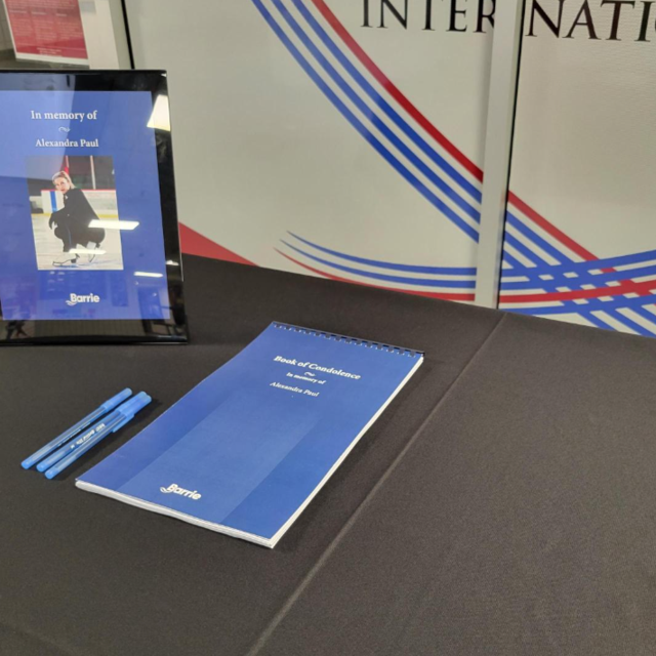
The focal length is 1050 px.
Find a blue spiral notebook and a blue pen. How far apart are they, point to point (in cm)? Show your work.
Blue spiral notebook: pixel (257, 434), depth ≈ 99.9 cm
Blue pen: pixel (77, 428), depth ≈ 101.2 cm
Difference across the image ≈ 17.5 cm
Depth difference = 101.2 − 99.9 = 1.3 cm
Distance = √(difference across the image² + depth difference²) = √(17.5² + 1.3²) = 17.5 cm
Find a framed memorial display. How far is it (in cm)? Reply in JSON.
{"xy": [73, 204], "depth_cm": 110.9}
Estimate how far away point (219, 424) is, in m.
1.01
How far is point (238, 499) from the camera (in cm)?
92.4
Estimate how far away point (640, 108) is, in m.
1.15
